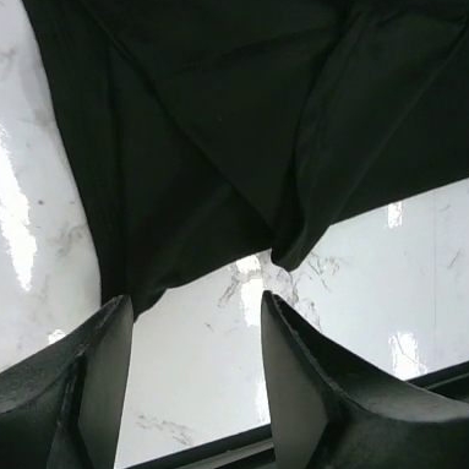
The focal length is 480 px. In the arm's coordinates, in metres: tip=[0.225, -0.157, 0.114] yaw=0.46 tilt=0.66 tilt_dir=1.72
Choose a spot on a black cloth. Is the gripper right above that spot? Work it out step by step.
Black cloth: pixel (250, 99)
Spot straight below the gripper: (151, 237)
Gap right in the image ≈ 0.051 m
Gap up in the image ≈ 0.066 m
Image right, in the arm's axes = (cos(yaw), sin(yaw)) = (cos(0.46), sin(0.46)) = (0.896, 0.444)
Image up, in the arm's axes = (-sin(yaw), cos(yaw)) = (-0.444, 0.896)
Move = gap right × image right + gap up × image up = 0.051 × (0.896, 0.444) + 0.066 × (-0.444, 0.896) = (0.016, 0.082) m
Goal = tip + move = (0.225, -0.157) + (0.016, 0.082) = (0.241, -0.075) m
Length of the move = √(0.016² + 0.082²) = 0.084 m
Lined up (within 0.02 m)? 0.084 ≥ 0.02, so no
